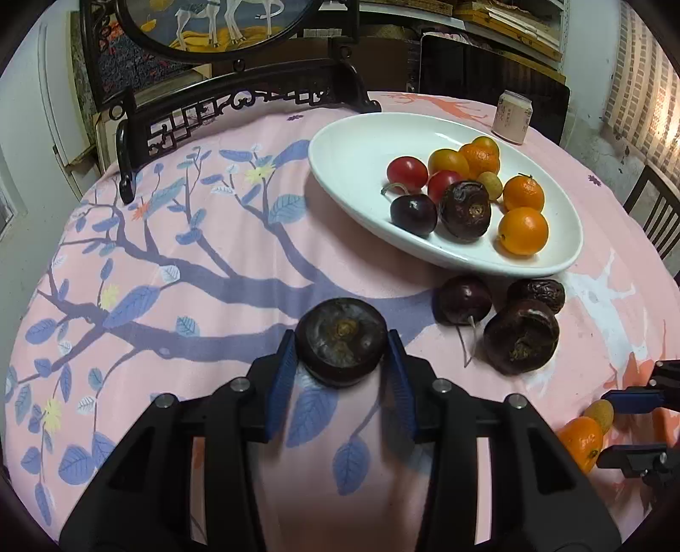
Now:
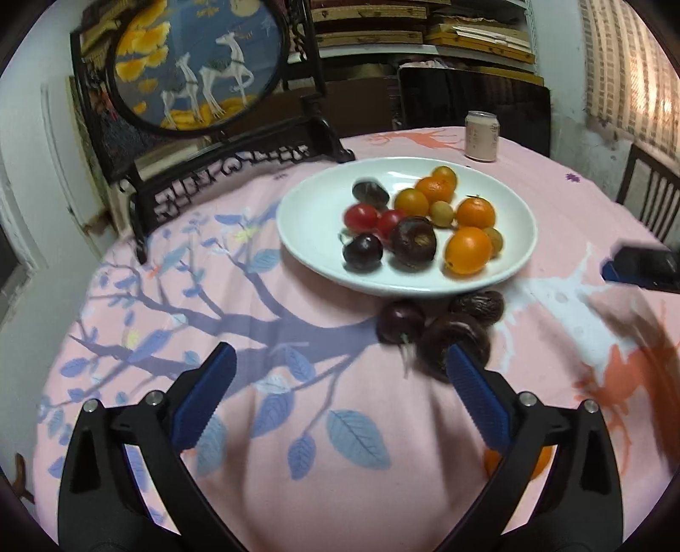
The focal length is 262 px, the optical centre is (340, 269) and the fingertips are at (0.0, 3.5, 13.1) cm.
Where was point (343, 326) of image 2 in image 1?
[393, 298]
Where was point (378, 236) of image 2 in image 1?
[431, 197]
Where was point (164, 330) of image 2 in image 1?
[151, 287]
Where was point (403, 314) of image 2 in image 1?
[472, 292]
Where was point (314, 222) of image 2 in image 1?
[349, 170]
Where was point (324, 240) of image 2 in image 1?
[362, 191]
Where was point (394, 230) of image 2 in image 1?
[447, 193]
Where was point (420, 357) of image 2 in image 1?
[485, 344]
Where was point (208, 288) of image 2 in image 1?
[211, 234]
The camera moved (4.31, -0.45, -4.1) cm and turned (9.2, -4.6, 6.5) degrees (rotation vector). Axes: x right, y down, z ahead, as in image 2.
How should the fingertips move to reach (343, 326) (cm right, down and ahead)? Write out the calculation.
Same point in image 1: (393, 298)
Lens distortion: small
With the camera's turn undone = (393, 298) rotated by (-9.2, 4.6, -6.5) degrees = (423, 335)
Parallax in x = 423 - 343 = 80 px
Pixels from centre = 423 - 340 = 83 px
Depth = (focal length * move right - pixels from centre * move ahead) / parallax = (262 * 4.31 - 83 * (-4.1)) / 80 = (1129.22 - (-340.3)) / 80 = 1469.52 / 80 = 18.4 cm
Right of the camera = (x - centre x) * depth / focal length = (343 - 340) * 18.4 / 262 = 0.2 cm
Down from the camera = (y - centre y) * depth / focal length = (326 - 269) * 18.4 / 262 = 4.0 cm
From the fingertips = (right, down, depth) - fingertips = (0.2, 4.0, 18.4) - (0.0, 3.5, 13.1) = (0.2, 0.5, 5.3) cm
Would closing now pinch that exact spot? no
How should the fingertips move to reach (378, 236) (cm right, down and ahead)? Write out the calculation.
Same point in image 1: (431, 197)
Lens distortion: small
With the camera's turn undone = (431, 197) rotated by (-9.2, 4.6, -6.5) degrees = (445, 228)
Parallax in x = 445 - 378 = 67 px
Pixels from centre = 445 - 340 = 105 px
Depth = (focal length * move right - pixels from centre * move ahead) / parallax = (262 * 4.31 - 105 * (-4.1)) / 67 = (1129.22 - (-430.5)) / 67 = 1559.72 / 67 = 23.3 cm
Right of the camera = (x - centre x) * depth / focal length = (378 - 340) * 23.3 / 262 = 3.4 cm
Down from the camera = (y - centre y) * depth / focal length = (236 - 269) * 23.3 / 262 = -2.9 cm
From the fingertips = (right, down, depth) - fingertips = (3.4, -2.9, 23.3) - (0.0, 3.5, 13.1) = (3.4, -6.4, 10.2) cm
Would closing now pinch that exact spot? no
